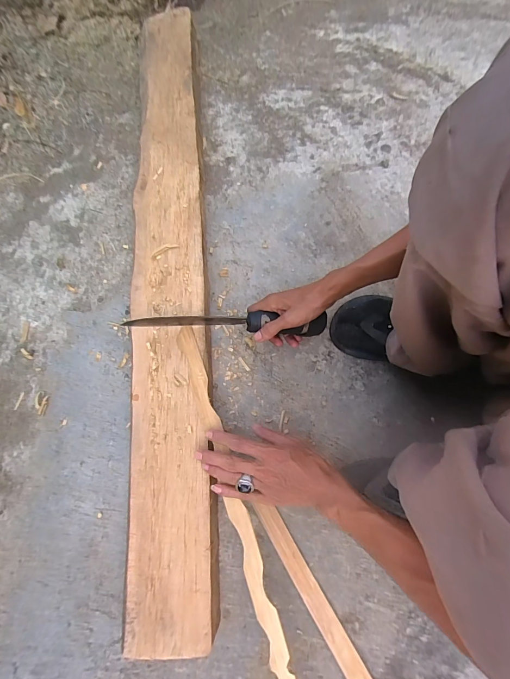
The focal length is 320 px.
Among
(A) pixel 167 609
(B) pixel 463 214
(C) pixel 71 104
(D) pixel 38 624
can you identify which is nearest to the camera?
(B) pixel 463 214

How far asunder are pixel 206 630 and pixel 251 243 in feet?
1.91

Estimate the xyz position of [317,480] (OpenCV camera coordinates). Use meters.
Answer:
(0.079, 0.177, 0.402)

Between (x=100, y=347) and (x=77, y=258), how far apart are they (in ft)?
0.60

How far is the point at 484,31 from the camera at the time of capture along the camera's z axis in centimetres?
70.9

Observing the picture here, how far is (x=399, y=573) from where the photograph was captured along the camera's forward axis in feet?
1.02

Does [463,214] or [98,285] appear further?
[98,285]

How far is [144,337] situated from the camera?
50.3 cm

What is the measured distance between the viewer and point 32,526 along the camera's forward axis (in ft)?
1.60

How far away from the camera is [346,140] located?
64.6 centimetres

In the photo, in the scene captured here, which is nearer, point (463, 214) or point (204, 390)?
point (463, 214)

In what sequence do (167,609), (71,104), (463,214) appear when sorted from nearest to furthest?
(463,214) → (167,609) → (71,104)

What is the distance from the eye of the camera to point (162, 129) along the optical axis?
1.943 feet

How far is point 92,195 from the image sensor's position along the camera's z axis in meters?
0.63

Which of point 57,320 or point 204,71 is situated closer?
point 57,320

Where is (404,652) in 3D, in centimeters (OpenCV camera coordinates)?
(20.3, 42.6, 43.5)

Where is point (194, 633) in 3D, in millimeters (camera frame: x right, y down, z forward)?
(-76, 369, 400)

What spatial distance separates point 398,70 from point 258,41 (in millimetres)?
315

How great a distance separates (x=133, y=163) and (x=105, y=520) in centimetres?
65.2

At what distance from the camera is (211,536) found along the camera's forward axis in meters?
0.43

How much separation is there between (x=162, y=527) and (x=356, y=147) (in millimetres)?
751

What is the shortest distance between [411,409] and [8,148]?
3.028ft

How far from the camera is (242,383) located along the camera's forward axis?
533 millimetres
